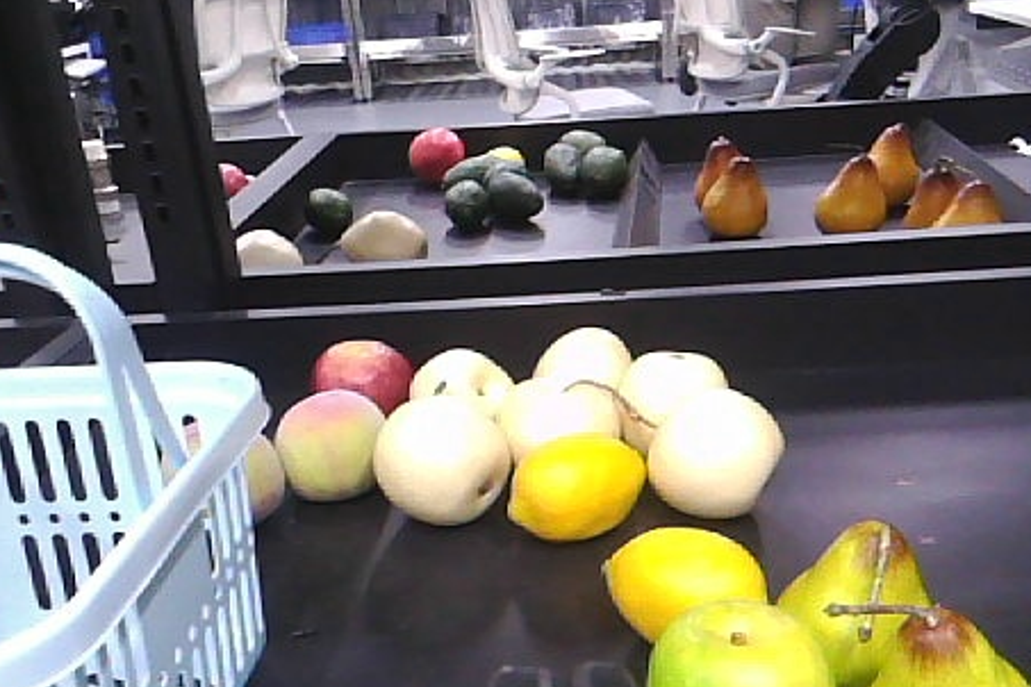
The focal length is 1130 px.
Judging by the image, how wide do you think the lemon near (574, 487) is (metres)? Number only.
0.079
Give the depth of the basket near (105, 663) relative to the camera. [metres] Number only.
0.408
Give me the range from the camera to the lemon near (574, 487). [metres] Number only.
0.667
